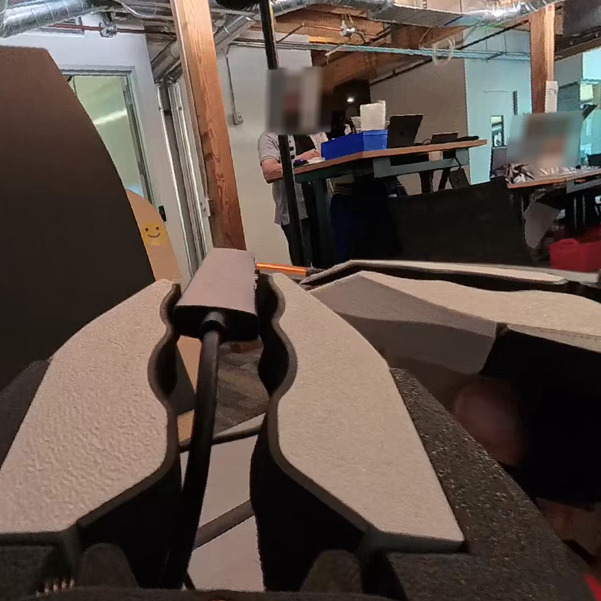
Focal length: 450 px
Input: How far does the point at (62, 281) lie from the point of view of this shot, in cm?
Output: 33.9 centimeters
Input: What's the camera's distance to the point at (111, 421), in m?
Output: 0.074 meters
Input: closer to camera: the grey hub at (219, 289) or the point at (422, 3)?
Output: the grey hub at (219, 289)
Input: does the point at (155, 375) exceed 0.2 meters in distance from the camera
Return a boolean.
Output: false
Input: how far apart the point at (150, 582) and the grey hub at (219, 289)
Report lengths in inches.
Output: 2.8 inches
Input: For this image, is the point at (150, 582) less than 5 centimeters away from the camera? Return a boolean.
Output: false
